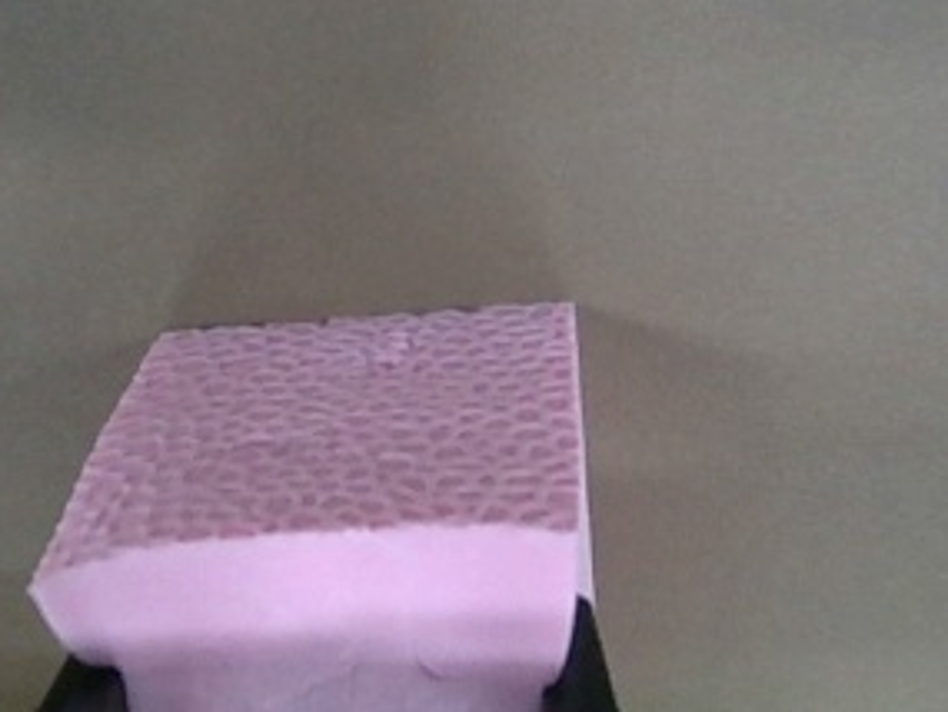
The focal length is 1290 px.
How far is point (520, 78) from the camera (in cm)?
17.3
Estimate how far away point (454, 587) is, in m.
0.131
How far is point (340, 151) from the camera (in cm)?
17.8
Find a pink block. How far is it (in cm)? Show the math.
Location: (320, 550)
Edges: (111, 664), (566, 641)
Size in the image = √((566 - 111)² + (664 - 641)²) = 456 px
True size ≈ 4.9 cm
Depth = focal length × true size / size in the image = 1290 × 4.9 / 456 = 13.9 cm
